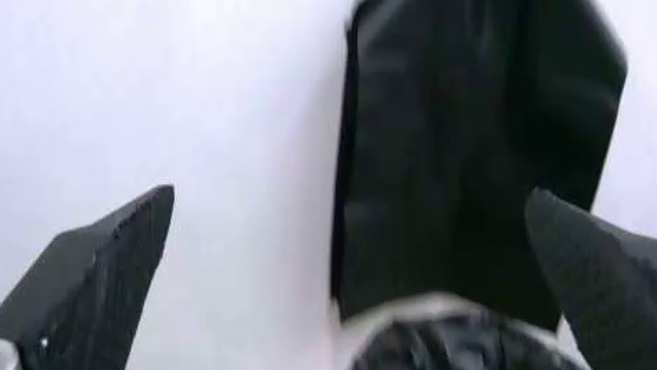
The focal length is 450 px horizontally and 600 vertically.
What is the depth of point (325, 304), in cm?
59.0
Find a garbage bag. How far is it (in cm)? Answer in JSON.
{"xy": [484, 81], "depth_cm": 50.2}
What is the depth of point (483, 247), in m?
0.562
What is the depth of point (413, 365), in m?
0.401
